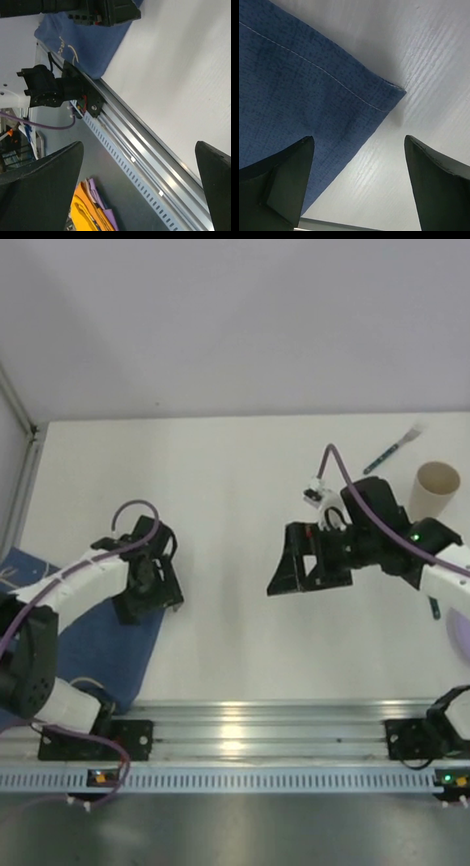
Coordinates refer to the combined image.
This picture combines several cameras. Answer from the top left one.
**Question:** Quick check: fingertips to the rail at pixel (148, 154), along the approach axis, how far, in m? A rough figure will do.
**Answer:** 0.12m

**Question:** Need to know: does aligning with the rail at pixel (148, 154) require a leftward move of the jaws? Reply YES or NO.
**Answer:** NO

